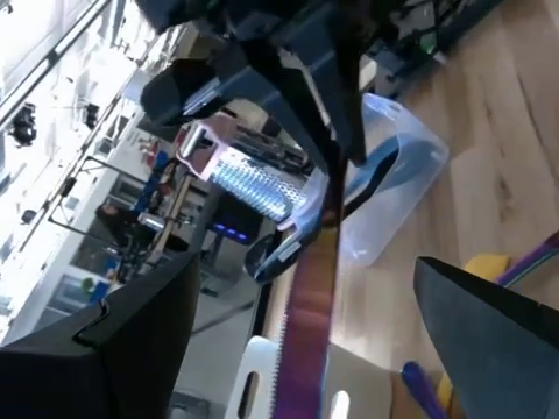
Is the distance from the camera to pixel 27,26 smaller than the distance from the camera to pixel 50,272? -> Yes
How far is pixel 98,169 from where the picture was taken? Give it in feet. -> 14.4 feet
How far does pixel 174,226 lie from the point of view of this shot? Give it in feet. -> 11.0 feet
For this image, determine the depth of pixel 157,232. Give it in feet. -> 11.1 feet
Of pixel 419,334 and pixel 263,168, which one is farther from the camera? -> Pixel 263,168
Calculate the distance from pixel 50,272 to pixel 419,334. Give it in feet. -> 15.2 feet
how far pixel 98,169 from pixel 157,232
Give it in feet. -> 5.2 feet
